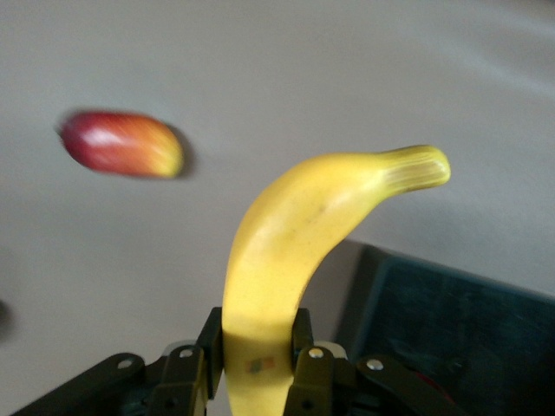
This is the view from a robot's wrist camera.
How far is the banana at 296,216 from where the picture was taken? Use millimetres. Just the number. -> 125
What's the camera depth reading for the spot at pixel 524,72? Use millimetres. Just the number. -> 360
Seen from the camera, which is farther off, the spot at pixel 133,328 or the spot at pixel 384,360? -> spot at pixel 133,328
